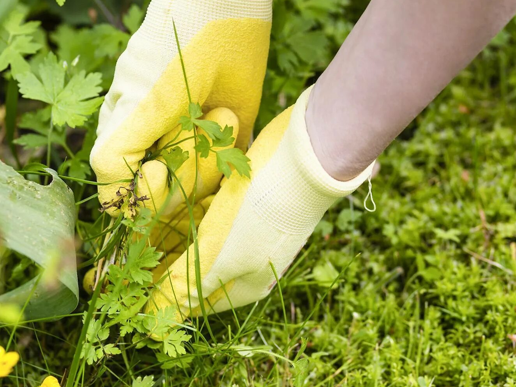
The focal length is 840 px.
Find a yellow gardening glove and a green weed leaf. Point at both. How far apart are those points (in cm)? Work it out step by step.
Yellow gardening glove: at (255, 222), depth ≈ 54.4 cm
Green weed leaf: at (60, 94), depth ≈ 60.6 cm
Offset in the image plane ≈ 16.7 cm
Depth offset = 60.6 - 54.4 = 6.2 cm
Straight-line distance = sqrt(offset in the image plane^2 + depth offset^2) = sqrt(16.7^2 + 6.2^2) = 17.8 cm
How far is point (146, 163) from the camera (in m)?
0.55
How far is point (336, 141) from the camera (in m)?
0.52
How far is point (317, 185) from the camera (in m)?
0.53
